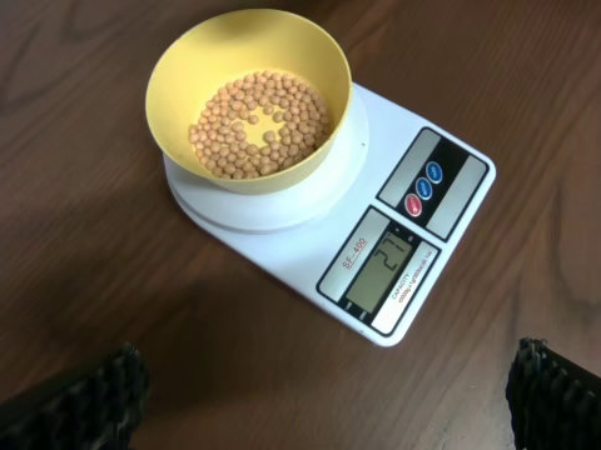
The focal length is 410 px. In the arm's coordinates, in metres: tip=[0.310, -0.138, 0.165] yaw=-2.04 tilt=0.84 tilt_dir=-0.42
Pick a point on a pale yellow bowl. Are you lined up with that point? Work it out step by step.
Pale yellow bowl: at (248, 41)
Spot straight below the gripper: (345, 382)
Offset right in the image ≈ -0.060 m
Offset up in the image ≈ 0.209 m
Image right, in the arm's axes = (cos(yaw), sin(yaw)) = (cos(-2.04), sin(-2.04)) = (-0.452, -0.892)
Image up, in the arm's axes = (-sin(yaw), cos(yaw)) = (0.892, -0.452)
Move = offset right × image right + offset up × image up = -0.060 × (-0.452, -0.892) + 0.209 × (0.892, -0.452) = (0.214, -0.041) m
New position = tip + move = (0.310, -0.138) + (0.214, -0.041) = (0.524, -0.179) m
Distance to move = √(0.214² + (-0.041)²) = 0.218 m
Lined up (within 0.02 m)? 0.218 ≥ 0.02, so no
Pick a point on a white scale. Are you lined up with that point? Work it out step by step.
White scale: at (351, 235)
Spot straight below the gripper: (345, 382)
Offset right in the image ≈ 0.005 m
Offset up in the image ≈ 0.089 m
Image right, in the arm's axes = (cos(yaw), sin(yaw)) = (cos(-2.04), sin(-2.04)) = (-0.452, -0.892)
Image up, in the arm's axes = (-sin(yaw), cos(yaw)) = (0.892, -0.452)
Move = offset right × image right + offset up × image up = 0.005 × (-0.452, -0.892) + 0.089 × (0.892, -0.452) = (0.077, -0.045) m
New position = tip + move = (0.310, -0.138) + (0.077, -0.045) = (0.387, -0.183) m
Distance to move = √(0.077² + (-0.045)²) = 0.089 m
Lined up (within 0.02 m)? 0.089 ≥ 0.02, so no
